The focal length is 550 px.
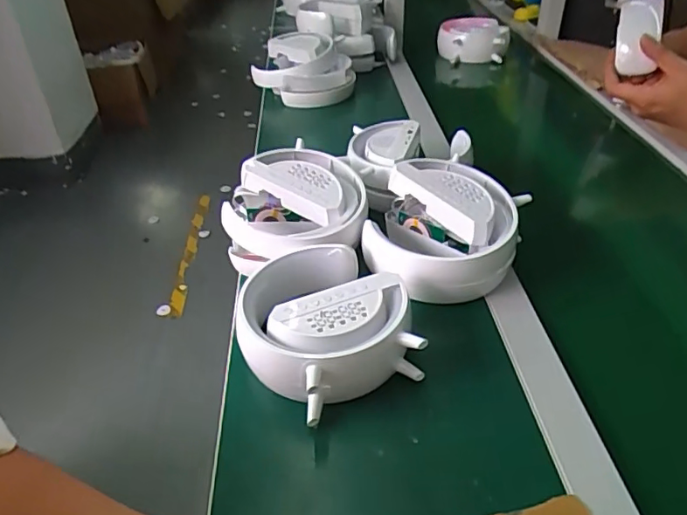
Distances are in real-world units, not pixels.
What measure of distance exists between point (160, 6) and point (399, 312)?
8.203 ft

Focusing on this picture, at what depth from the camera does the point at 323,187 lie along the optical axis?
0.60 m

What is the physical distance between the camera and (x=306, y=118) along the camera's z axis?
37.27 inches

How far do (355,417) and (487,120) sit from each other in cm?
99.7

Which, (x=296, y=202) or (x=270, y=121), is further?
(x=270, y=121)

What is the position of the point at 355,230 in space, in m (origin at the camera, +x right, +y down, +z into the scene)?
(0.012, -0.027, 0.565)

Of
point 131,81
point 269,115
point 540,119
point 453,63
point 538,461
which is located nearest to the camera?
point 538,461

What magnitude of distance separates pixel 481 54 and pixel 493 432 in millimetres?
912

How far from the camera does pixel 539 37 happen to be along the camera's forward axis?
3.832ft

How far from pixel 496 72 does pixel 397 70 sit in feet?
0.76

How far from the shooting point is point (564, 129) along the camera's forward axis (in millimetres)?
1329

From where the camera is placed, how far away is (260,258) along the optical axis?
55.7cm

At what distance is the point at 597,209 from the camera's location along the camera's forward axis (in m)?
0.86

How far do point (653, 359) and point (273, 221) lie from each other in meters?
0.43

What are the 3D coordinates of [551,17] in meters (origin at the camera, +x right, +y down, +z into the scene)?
(0.433, -0.502, 1.152)

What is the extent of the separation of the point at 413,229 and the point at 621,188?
0.43 meters

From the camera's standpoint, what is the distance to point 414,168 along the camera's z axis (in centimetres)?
59.1

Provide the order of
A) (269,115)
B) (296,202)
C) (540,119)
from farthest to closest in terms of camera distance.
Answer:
(540,119) → (269,115) → (296,202)

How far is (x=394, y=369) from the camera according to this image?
1.511 ft

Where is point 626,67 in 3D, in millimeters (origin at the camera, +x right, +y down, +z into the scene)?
(415, -279, 811)

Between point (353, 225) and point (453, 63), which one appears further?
point (453, 63)

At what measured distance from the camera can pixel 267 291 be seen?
0.49m

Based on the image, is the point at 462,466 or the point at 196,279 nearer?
the point at 462,466
